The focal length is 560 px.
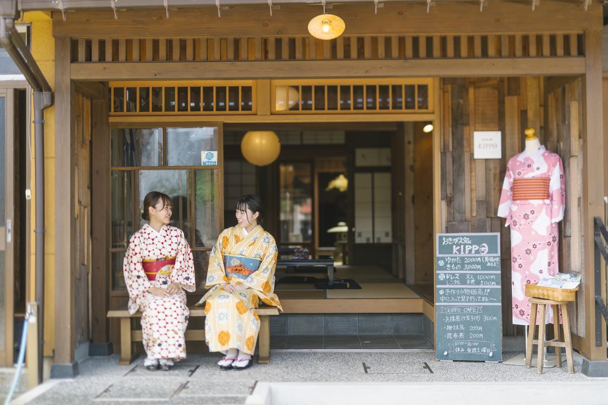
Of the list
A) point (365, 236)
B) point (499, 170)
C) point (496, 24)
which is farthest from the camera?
point (365, 236)

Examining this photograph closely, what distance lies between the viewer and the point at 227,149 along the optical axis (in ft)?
35.4

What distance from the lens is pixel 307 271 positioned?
8.88 meters

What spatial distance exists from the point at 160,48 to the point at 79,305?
2.27 meters

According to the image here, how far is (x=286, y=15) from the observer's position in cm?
440

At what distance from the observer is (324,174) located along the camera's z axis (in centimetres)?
1203

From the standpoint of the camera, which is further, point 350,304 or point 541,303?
point 350,304

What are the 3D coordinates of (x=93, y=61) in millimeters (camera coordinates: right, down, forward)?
(-1693, -1134, 4488)

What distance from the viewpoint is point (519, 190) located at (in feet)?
15.8

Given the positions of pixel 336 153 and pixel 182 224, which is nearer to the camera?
pixel 182 224

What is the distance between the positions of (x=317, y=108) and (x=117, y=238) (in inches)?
90.5

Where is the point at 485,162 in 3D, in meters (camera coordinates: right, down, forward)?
(1.71, -0.38, 5.27)

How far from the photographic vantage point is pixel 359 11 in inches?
174

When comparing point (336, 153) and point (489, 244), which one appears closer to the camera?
point (489, 244)

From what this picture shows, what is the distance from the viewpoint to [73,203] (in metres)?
4.49

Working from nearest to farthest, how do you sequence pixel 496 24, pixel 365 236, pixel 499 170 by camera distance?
pixel 496 24, pixel 499 170, pixel 365 236

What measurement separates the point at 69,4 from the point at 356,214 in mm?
7373

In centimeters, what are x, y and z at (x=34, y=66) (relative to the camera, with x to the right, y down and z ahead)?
(-200, -101, 415)

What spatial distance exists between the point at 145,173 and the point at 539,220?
3.62 m

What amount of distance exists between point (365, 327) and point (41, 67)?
3913 mm

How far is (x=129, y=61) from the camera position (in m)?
4.50

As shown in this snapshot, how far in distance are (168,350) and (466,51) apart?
133 inches

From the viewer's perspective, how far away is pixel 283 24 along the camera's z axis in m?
4.40
